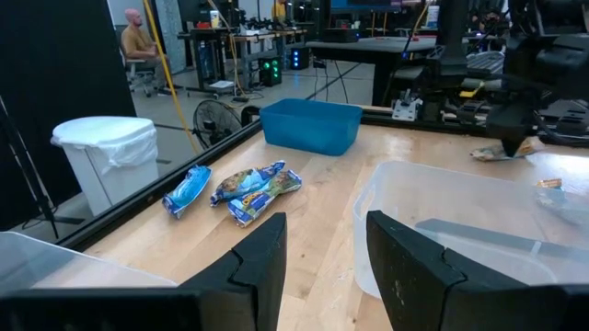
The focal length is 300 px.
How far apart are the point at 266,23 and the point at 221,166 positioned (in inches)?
174.29

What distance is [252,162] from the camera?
541mm

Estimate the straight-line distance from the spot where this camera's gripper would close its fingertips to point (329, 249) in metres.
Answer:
0.24

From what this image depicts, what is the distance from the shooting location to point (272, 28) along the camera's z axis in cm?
452.8

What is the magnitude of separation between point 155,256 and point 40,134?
6.446ft

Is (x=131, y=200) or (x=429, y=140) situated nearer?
(x=131, y=200)

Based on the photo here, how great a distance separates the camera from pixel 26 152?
65.62 inches

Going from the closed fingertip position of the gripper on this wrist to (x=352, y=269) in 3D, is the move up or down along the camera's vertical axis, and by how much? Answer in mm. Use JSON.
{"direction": "down", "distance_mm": 86}

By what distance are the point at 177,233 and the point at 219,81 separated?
4.32 metres

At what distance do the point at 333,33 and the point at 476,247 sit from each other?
106.5cm

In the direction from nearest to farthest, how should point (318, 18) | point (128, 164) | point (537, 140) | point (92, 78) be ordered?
point (537, 140) < point (318, 18) < point (128, 164) < point (92, 78)

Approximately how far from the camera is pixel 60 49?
1749mm

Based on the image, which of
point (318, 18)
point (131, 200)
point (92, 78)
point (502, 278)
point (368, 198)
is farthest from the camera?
point (92, 78)

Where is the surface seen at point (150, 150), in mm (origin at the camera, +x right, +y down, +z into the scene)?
(-751, -93, 1521)

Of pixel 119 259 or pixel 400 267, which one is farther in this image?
pixel 119 259

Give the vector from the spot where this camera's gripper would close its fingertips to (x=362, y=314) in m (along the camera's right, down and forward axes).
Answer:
(0.047, 0.110, 0.151)

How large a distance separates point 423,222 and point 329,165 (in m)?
0.20

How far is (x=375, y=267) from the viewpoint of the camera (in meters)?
0.10

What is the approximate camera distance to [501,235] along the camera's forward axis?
33.7 centimetres

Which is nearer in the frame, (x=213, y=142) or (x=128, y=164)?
(x=128, y=164)

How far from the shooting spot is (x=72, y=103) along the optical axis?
6.091 ft

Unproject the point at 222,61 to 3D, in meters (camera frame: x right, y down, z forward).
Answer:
(-1.077, -1.549, 4.288)

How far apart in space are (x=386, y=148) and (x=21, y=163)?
6.669ft

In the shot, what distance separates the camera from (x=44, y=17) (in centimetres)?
165.0

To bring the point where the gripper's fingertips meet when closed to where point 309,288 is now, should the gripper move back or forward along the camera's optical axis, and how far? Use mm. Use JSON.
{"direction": "forward", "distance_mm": 178}

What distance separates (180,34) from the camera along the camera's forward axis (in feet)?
13.03

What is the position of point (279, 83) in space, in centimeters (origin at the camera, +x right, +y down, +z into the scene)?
(-28.5, -138.2, 483.0)
